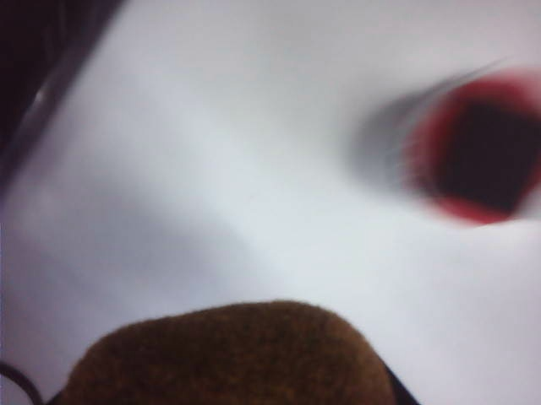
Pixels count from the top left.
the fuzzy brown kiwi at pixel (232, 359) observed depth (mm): 66
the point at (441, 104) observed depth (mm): 133
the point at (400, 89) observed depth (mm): 170
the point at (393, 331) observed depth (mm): 199
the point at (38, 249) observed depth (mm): 199
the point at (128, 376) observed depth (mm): 64
